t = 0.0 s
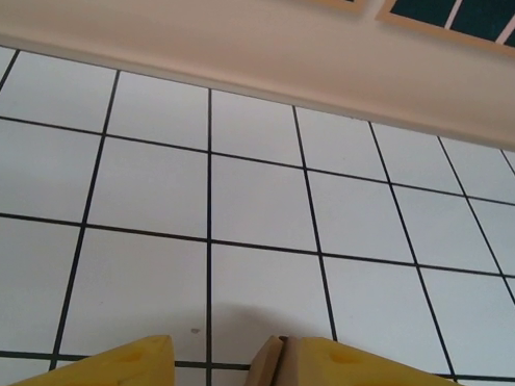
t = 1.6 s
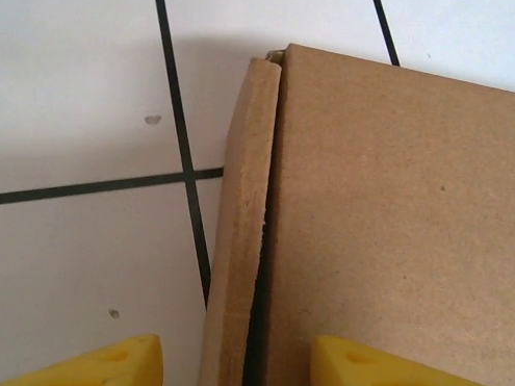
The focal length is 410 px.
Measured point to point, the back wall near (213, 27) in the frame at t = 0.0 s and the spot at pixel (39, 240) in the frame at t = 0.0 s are 28.8 centimetres apart.
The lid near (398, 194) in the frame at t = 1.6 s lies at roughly 11.7 centimetres from the camera.
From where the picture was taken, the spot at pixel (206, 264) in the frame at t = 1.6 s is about 14.5 centimetres away.
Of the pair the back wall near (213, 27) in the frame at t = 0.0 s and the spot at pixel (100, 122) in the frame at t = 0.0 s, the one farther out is the back wall near (213, 27) in the frame at t = 0.0 s.
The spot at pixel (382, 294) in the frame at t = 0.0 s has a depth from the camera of 36.0 centimetres.
